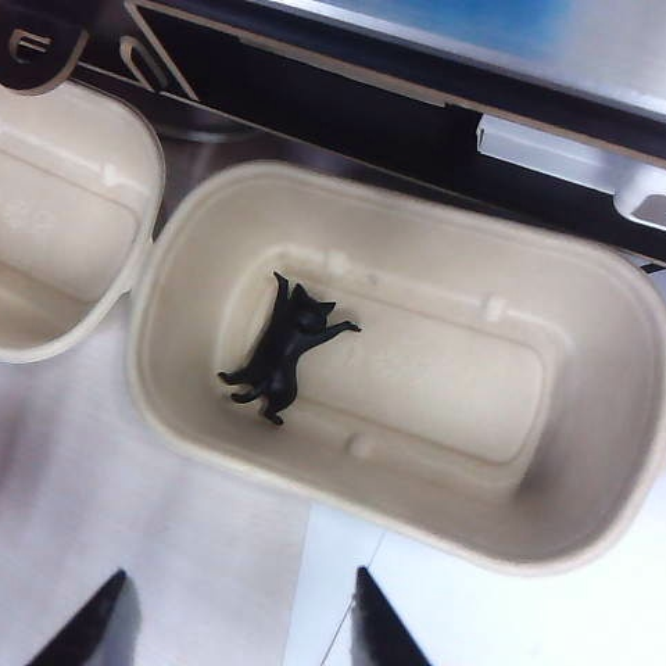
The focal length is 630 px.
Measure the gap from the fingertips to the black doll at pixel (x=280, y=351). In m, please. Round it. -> 0.17 m.
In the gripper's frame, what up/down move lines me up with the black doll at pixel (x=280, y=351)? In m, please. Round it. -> 0.06 m down.
